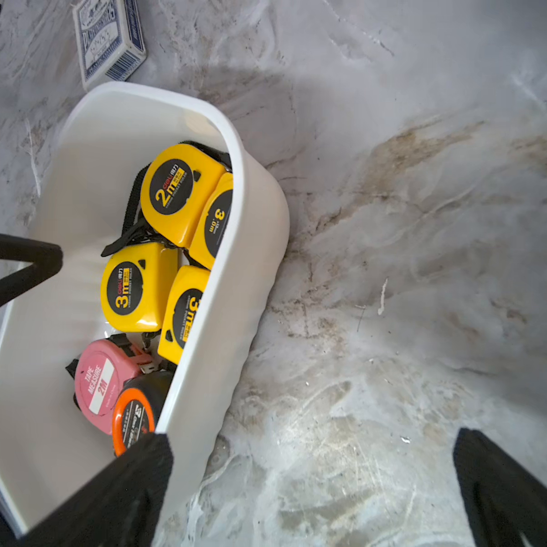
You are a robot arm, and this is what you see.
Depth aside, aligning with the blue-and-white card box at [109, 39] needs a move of 0.182 m to the left and 0.137 m up.
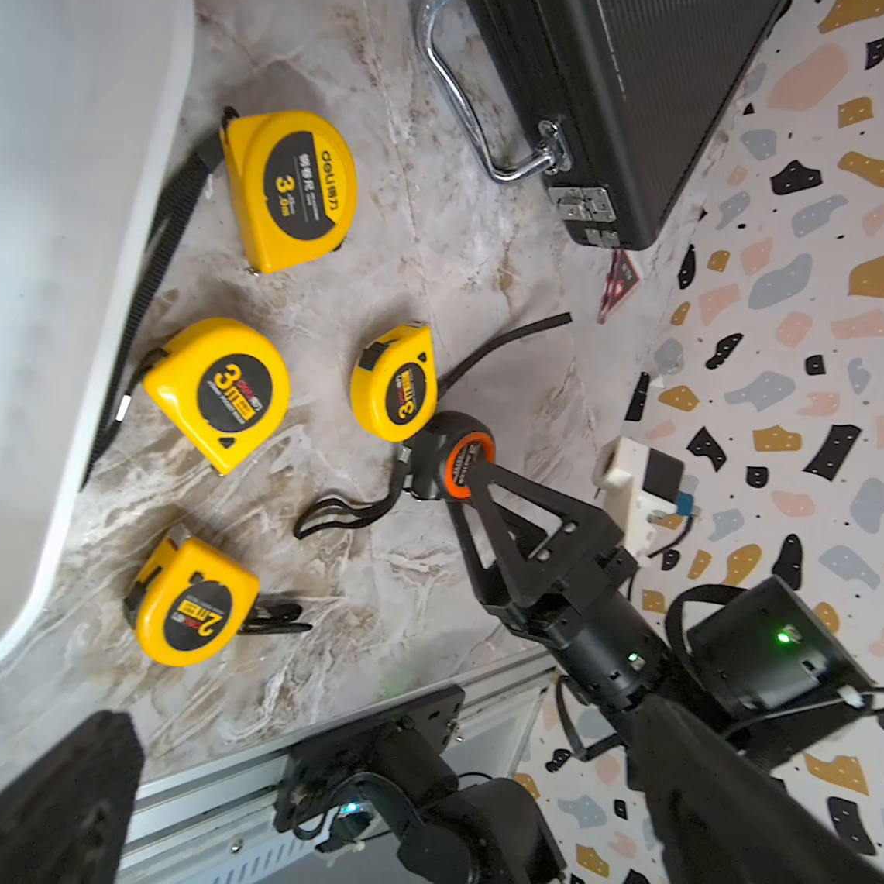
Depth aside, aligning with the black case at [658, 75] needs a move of 0.152 m to the right and 0.126 m up.
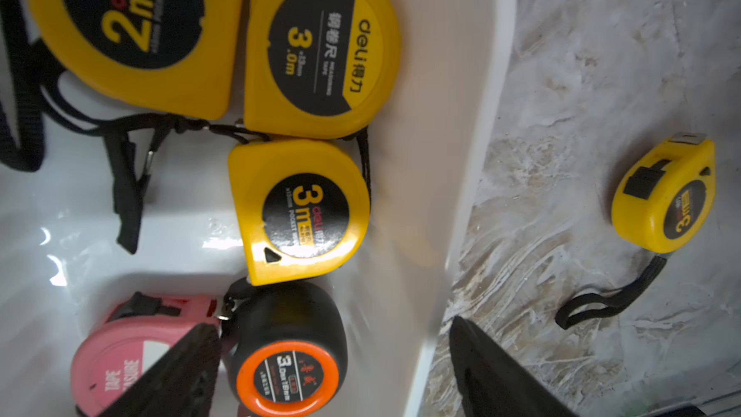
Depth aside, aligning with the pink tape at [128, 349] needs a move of 0.090 m to the left and 0.030 m down.
